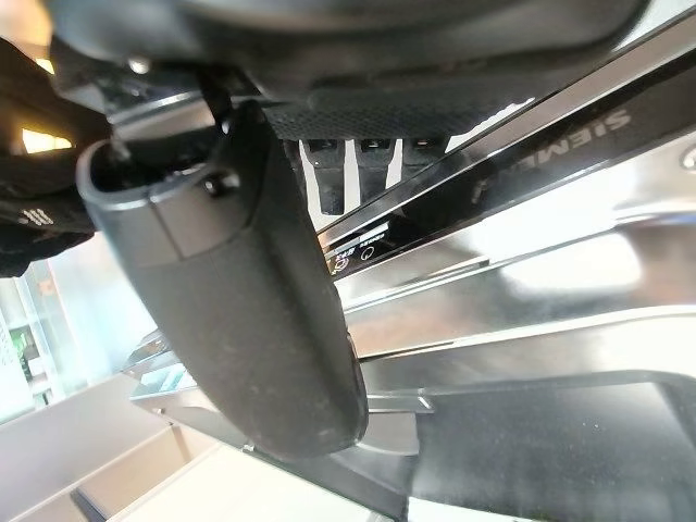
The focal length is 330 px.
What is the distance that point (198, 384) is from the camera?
0.241 ft

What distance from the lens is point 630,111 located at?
3.36 inches

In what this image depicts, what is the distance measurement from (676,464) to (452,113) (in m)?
0.14

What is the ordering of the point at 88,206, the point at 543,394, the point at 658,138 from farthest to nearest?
1. the point at 543,394
2. the point at 658,138
3. the point at 88,206

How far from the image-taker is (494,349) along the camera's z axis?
0.07 m

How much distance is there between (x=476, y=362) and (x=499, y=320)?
12mm

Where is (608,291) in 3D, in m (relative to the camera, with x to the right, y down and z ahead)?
(0.049, 0.004, 0.063)

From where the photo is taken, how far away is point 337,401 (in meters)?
0.07

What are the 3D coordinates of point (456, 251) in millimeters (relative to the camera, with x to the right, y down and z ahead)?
(30, -6, 92)

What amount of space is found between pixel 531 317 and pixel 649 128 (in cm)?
5.9

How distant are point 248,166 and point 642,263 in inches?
2.84

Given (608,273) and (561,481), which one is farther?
(561,481)

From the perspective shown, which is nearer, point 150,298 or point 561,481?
point 150,298

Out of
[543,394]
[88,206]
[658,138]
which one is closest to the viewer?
[88,206]

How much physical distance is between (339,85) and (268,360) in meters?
0.05

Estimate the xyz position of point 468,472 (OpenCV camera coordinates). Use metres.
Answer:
(0.055, 0.092, 0.152)

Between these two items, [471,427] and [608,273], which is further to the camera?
[471,427]

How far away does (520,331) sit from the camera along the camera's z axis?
7.1 centimetres

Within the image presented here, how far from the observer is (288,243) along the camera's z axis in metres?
0.06

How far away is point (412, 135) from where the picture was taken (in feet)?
0.27

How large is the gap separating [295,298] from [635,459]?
14.1 cm

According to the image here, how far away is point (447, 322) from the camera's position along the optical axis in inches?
3.30

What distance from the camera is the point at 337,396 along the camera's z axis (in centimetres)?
7.4
